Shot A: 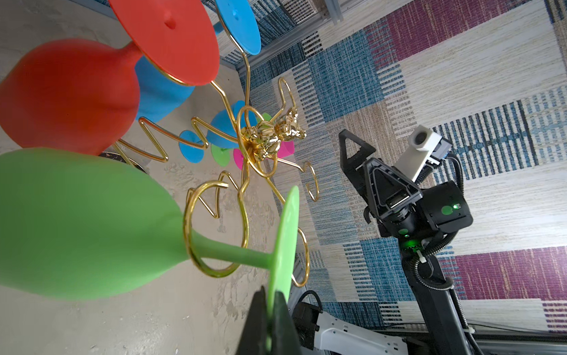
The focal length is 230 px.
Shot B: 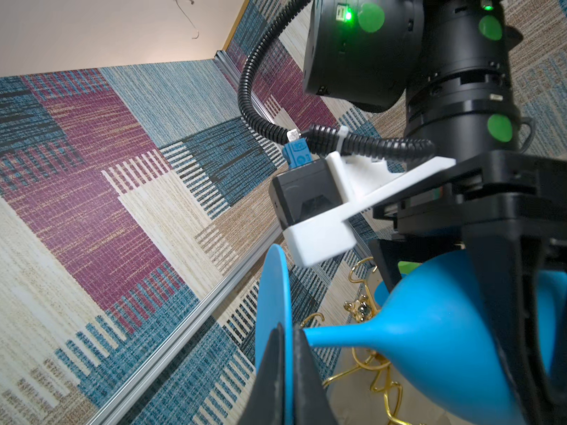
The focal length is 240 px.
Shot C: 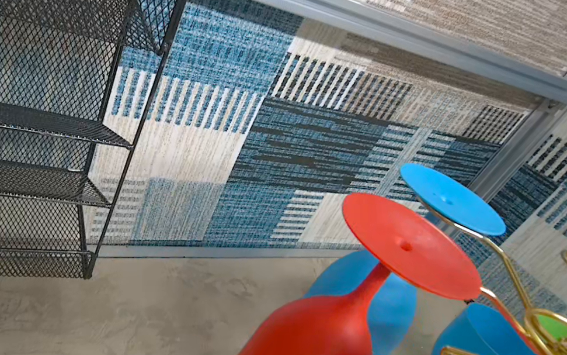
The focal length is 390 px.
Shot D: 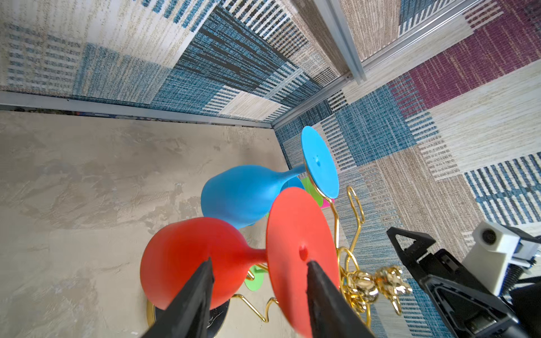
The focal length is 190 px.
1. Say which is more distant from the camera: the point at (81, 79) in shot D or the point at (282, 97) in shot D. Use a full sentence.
Of the point at (81, 79) in shot D and the point at (282, 97) in shot D, the one farther from the camera is the point at (282, 97) in shot D.
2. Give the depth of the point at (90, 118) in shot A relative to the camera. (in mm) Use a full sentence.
The camera depth at the point at (90, 118) in shot A is 161 millimeters.
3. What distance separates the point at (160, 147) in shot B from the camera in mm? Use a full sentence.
The depth of the point at (160, 147) in shot B is 601 millimeters.
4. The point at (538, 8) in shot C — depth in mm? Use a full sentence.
As far as I can tell, the point at (538, 8) in shot C is 716 millimeters from the camera.
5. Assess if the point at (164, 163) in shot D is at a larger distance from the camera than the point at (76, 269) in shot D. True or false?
True.
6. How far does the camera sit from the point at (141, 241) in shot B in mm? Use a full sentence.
The camera sees the point at (141, 241) in shot B at a depth of 508 millimeters.
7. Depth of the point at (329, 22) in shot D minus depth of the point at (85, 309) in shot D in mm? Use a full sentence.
The depth gap between the point at (85, 309) in shot D and the farther point at (329, 22) in shot D is 84 millimeters.
